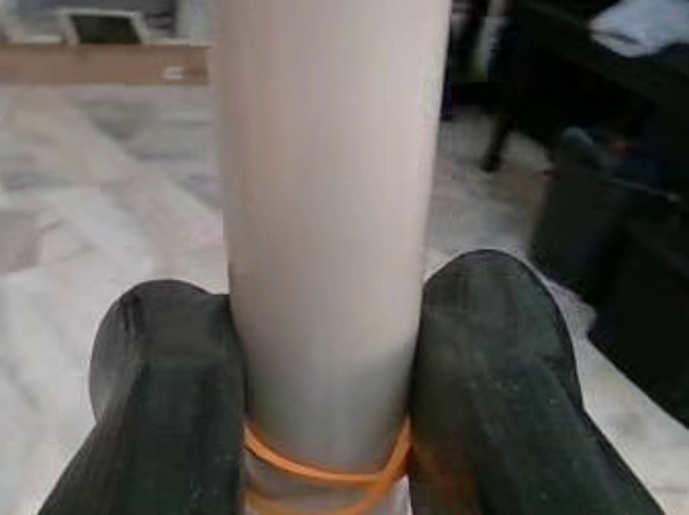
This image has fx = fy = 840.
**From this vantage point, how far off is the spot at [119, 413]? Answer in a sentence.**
The depth of the spot at [119, 413] is 7.0 cm.

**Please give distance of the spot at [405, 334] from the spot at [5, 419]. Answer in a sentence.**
The vector from the spot at [405, 334] to the spot at [5, 419] has a length of 111.4 cm.

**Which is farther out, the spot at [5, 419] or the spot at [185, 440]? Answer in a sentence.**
When the spot at [5, 419] and the spot at [185, 440] are compared by camera distance, the farther is the spot at [5, 419].

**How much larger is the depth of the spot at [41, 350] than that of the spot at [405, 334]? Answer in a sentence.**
Behind the spot at [405, 334], at a greater camera distance, sits the spot at [41, 350], by 112.4 cm.

